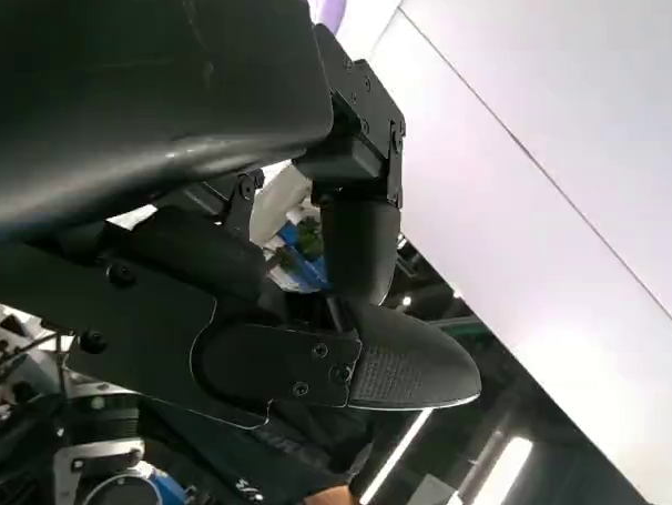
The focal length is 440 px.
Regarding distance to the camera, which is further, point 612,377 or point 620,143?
point 612,377

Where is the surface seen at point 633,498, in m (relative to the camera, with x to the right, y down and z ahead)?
(1.660, 1.381, 2.405)

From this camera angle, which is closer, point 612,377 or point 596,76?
point 596,76

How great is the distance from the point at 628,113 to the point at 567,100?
0.063 m

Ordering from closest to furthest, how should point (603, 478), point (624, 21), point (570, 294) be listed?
point (624, 21), point (570, 294), point (603, 478)

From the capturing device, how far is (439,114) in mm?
621

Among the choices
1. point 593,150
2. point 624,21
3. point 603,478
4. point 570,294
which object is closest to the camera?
point 624,21

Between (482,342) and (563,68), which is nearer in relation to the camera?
(563,68)

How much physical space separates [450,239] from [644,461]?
2.007 feet

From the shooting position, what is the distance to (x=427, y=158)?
0.693m

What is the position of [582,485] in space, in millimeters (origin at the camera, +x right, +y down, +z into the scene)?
(1464, 1390, 2561)

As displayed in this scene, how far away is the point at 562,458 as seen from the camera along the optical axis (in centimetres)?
267.5

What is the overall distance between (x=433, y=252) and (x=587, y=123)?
40.5 centimetres

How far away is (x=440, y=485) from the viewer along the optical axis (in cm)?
283.4

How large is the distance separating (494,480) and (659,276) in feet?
8.764

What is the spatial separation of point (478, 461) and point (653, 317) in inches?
107.58

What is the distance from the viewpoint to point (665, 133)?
1.469 feet

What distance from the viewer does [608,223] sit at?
0.561m

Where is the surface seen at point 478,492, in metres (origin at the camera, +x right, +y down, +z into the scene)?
(0.923, 1.560, 2.810)

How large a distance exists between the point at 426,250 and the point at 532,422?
252.7 centimetres

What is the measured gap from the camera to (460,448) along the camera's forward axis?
302.0cm

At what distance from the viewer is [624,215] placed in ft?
1.768

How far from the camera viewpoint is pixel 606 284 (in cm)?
62.9
